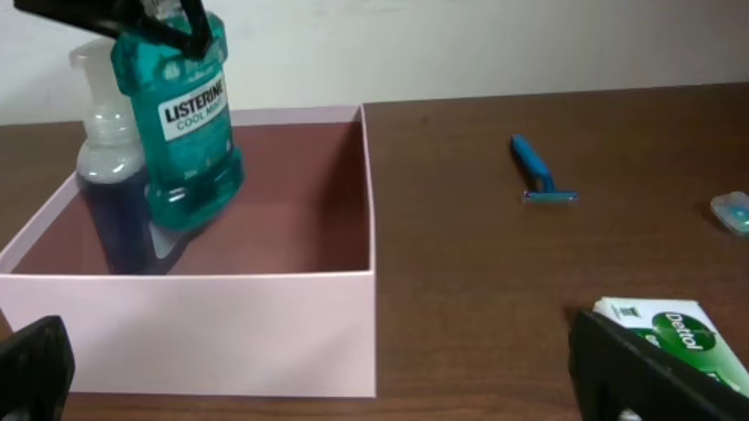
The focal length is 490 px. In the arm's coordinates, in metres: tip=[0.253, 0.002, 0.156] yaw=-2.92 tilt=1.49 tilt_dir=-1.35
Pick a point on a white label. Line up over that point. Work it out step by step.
White label: at (192, 110)
Going straight down, the gripper lands: below the picture
Gap right in the picture: about -0.071 m
Gap up in the picture: about 0.204 m
Picture right, in the arm's axes = (cos(yaw), sin(yaw)) = (cos(-2.92), sin(-2.92)) = (-0.976, -0.220)
Picture up, in the arm's axes = (-sin(yaw), cos(yaw)) = (0.220, -0.976)
Move = gap right * picture right + gap up * picture up = -0.071 * (-0.976, -0.220) + 0.204 * (0.220, -0.976) = (0.114, -0.183) m
New position = tip + move = (0.253, 0.002) + (0.114, -0.183) = (0.367, -0.181) m
Distance to move = sqrt(0.114^2 + (-0.183)^2) = 0.216 m
Lined up before the move (within 0.02 m)? 0.216 >= 0.02, so no
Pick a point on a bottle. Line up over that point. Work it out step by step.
Bottle: at (170, 82)
Going straight down, the gripper lands: below the picture
Gap right in the picture: about -0.078 m
Gap up in the picture: about 0.197 m
Picture right, in the arm's axes = (cos(yaw), sin(yaw)) = (cos(-2.92), sin(-2.92)) = (-0.976, -0.220)
Picture up, in the arm's axes = (-sin(yaw), cos(yaw)) = (0.220, -0.976)
Move = gap right * picture right + gap up * picture up = -0.078 * (-0.976, -0.220) + 0.197 * (0.220, -0.976) = (0.119, -0.175) m
New position = tip + move = (0.253, 0.002) + (0.119, -0.175) = (0.372, -0.173) m
Distance to move = sqrt(0.119^2 + (-0.175)^2) = 0.212 m
Lined up before the move (within 0.02 m)? 0.212 >= 0.02, so no
